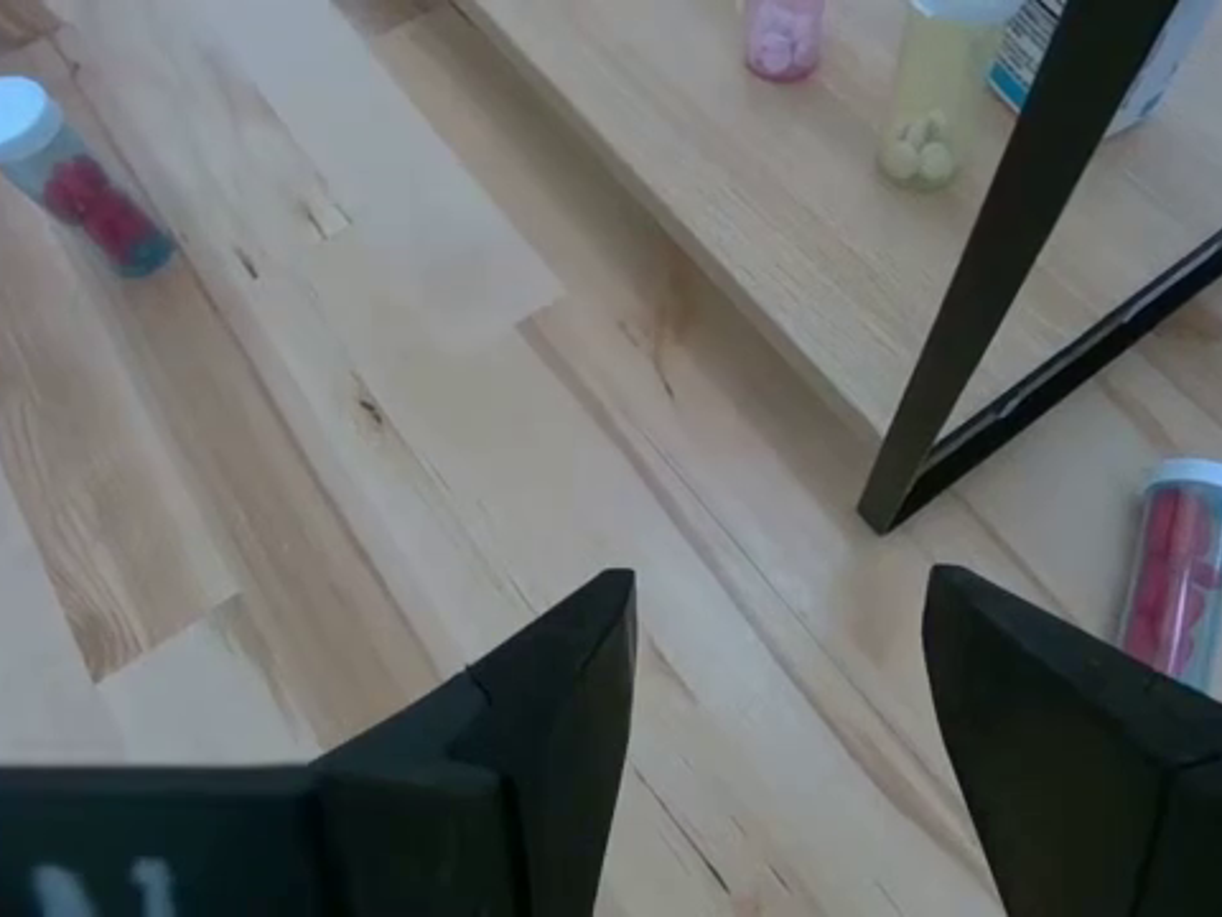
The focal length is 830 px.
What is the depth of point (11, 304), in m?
0.277
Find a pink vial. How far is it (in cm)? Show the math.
Pixel: (793, 62)
Edges: (747, 40), (821, 40)
Apparent size = 821 − 747 = 74 px
Real size ≈ 2.2 cm
Distance = focal length × real size / apparent size = 830 × 2.2 / 74 = 24.7 cm
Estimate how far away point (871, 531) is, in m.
0.239
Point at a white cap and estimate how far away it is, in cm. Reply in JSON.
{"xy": [8, 113], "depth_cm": 22.9}
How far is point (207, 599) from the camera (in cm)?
23.4
